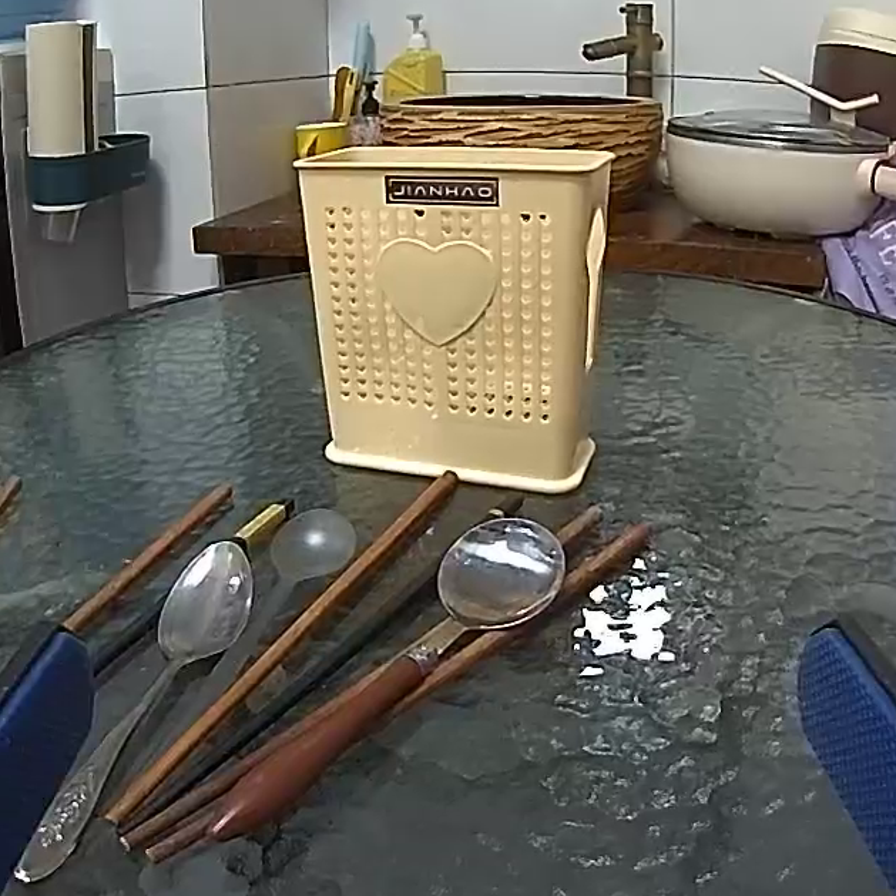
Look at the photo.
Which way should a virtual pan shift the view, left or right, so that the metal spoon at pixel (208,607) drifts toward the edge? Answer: Right.
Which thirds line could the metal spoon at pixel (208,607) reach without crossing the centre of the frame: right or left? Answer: Left.
